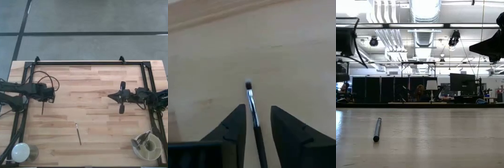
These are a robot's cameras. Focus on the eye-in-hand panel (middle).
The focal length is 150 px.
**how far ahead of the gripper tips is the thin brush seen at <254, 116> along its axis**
0.020 meters along the approach axis.

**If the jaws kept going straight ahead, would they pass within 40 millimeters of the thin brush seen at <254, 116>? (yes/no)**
yes

